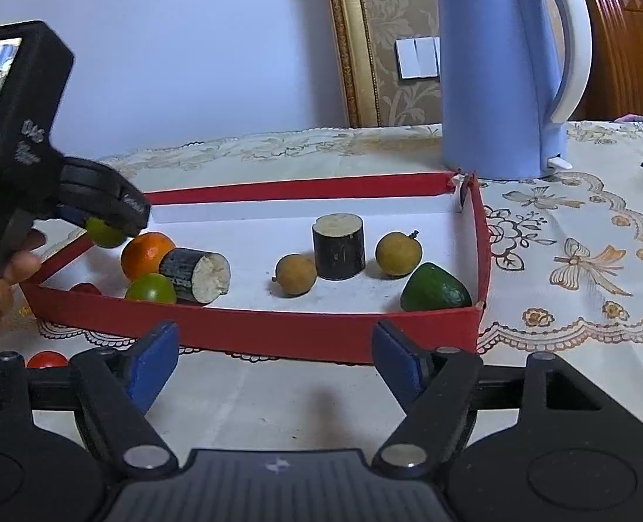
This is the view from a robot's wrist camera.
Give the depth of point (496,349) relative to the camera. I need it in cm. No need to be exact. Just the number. 21
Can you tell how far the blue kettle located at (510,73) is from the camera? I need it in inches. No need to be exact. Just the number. 15
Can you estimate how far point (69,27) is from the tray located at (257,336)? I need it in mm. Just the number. 1147
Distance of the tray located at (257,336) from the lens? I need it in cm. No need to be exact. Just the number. 22
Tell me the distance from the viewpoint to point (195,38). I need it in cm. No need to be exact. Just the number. 95
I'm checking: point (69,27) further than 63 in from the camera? No
